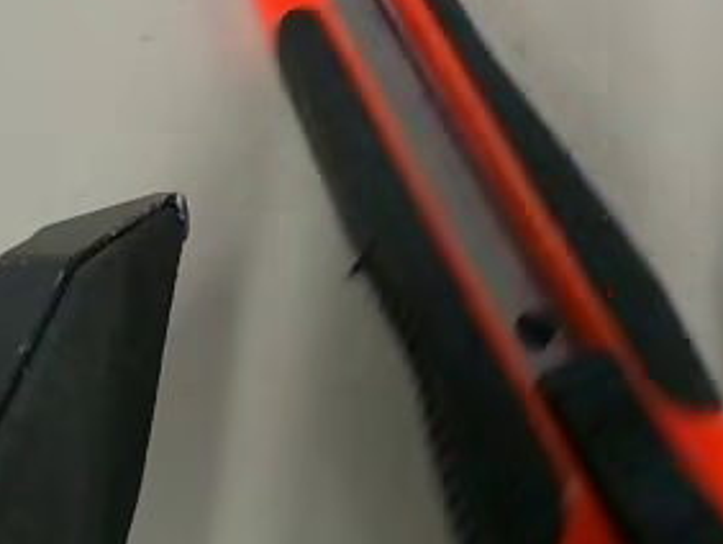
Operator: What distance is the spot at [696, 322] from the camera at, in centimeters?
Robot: 12.9 cm
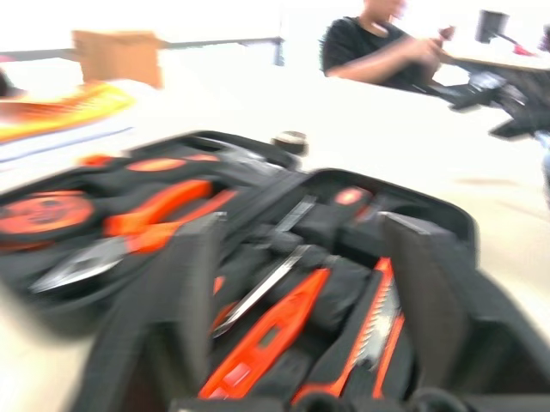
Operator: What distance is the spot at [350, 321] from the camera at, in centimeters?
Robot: 16.7 cm
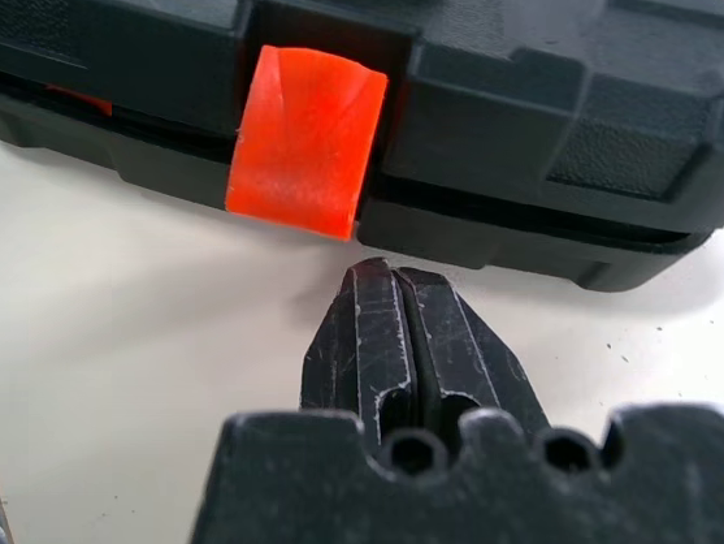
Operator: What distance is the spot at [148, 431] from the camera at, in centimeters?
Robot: 11.9 cm
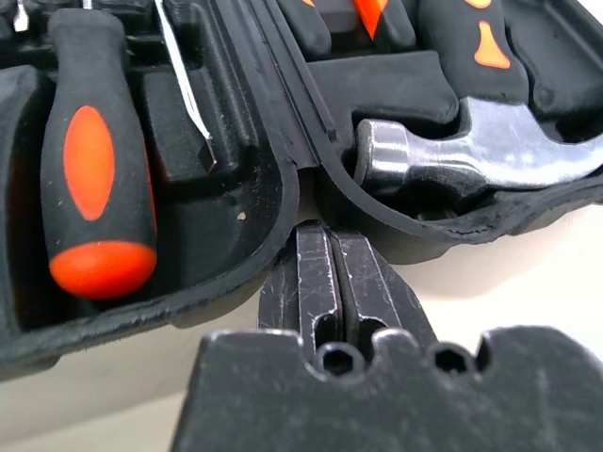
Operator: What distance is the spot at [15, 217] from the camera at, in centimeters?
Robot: 8.7 cm
